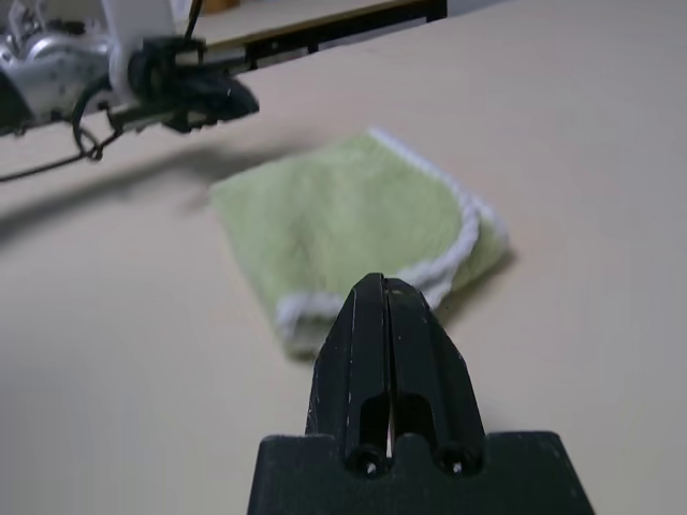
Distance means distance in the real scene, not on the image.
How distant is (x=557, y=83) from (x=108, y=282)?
1.493ft

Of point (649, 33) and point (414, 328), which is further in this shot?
point (649, 33)

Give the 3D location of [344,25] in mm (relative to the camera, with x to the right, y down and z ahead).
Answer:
(15, -736, 1326)

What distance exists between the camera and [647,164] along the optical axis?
28.3 centimetres

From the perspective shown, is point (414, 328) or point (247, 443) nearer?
point (414, 328)

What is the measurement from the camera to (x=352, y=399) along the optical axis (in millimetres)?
77

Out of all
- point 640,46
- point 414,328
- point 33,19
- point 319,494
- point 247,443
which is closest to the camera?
point 319,494

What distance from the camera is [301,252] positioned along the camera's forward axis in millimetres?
209

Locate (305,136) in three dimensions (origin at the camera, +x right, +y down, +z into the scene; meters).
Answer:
(-0.032, -0.113, 0.394)

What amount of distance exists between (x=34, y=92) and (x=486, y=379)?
0.368 m

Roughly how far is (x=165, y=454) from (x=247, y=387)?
0.038 m

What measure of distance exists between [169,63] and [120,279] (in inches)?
6.79

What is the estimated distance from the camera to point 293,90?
1.729ft

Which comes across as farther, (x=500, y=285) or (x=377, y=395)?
(x=500, y=285)

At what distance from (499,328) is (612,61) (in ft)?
1.479

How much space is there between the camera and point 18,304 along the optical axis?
243 millimetres

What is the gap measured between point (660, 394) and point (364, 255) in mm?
127

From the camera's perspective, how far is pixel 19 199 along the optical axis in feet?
1.186

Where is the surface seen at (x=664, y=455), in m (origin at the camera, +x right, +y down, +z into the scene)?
(0.106, 0.064, 0.137)

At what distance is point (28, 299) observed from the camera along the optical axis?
24.5cm

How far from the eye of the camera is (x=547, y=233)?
236 millimetres

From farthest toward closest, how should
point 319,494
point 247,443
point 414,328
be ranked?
point 247,443 > point 414,328 > point 319,494

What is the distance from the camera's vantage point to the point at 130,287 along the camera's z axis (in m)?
0.244
